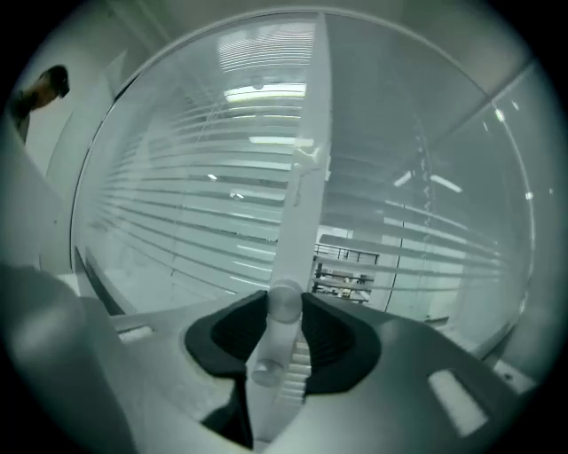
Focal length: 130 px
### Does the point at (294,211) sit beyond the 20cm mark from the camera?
No

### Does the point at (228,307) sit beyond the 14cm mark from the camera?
No

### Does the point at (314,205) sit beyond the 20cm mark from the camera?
No

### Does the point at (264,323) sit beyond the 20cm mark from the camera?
No

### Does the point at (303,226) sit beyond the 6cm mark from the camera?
Yes

